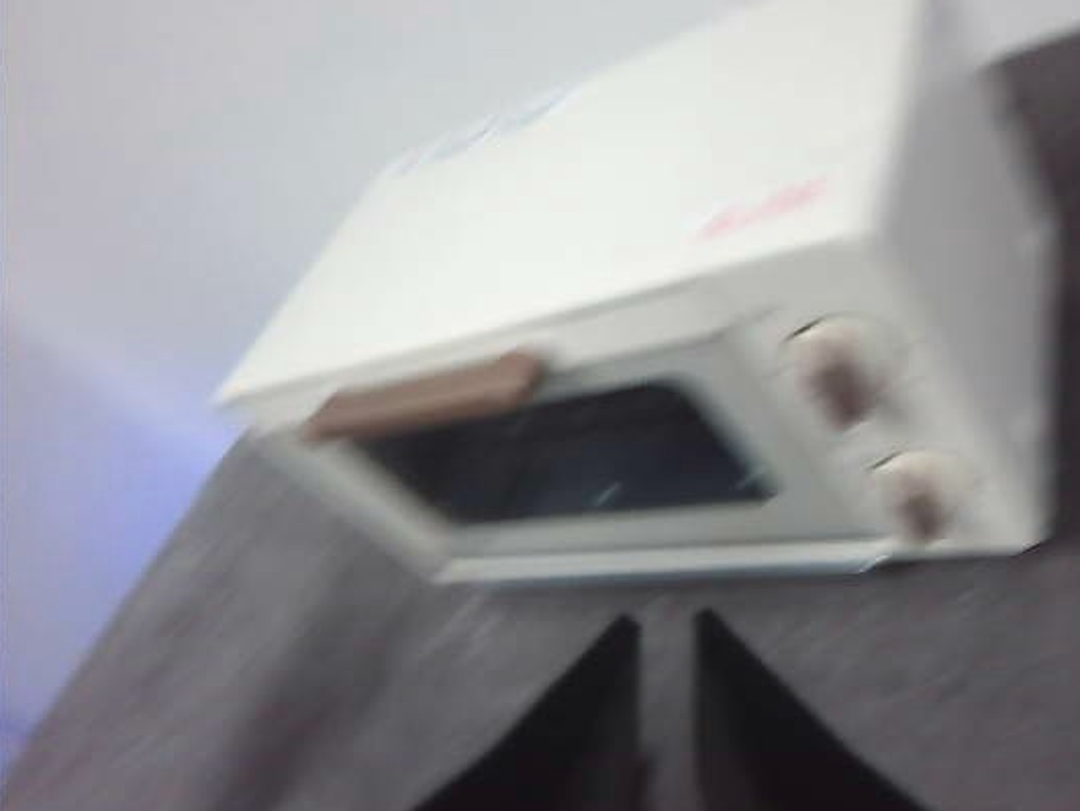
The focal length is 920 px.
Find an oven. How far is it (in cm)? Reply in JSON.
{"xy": [668, 201], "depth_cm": 34.6}
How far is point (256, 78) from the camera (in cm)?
79.9
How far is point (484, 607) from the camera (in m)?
0.580
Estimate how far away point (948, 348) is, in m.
0.312
